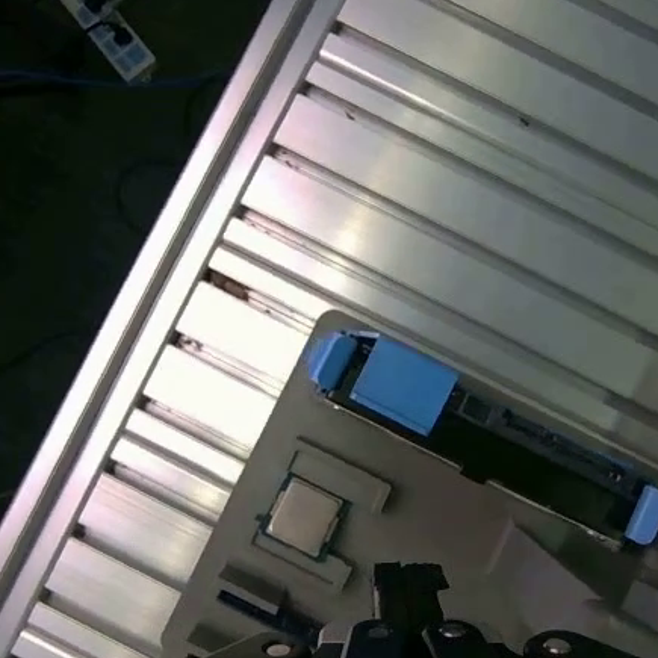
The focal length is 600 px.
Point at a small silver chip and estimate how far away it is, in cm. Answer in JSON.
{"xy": [303, 516], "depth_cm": 31.6}
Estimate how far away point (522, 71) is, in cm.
34.4
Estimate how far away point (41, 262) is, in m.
1.165
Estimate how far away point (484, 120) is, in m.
0.343
